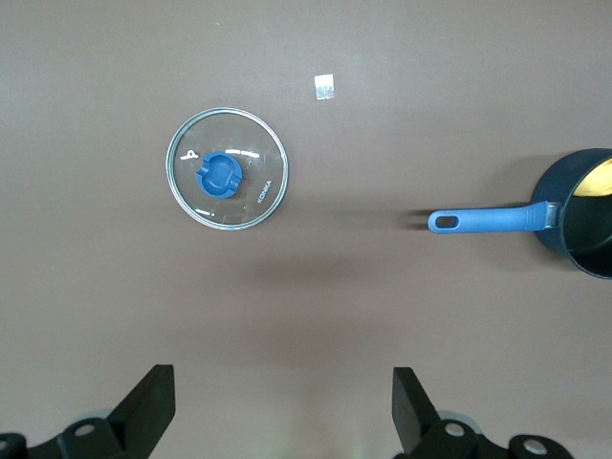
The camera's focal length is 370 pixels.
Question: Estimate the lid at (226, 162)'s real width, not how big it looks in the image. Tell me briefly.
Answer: About 17.1cm.

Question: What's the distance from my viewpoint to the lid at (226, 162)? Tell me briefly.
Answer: 48.2cm.

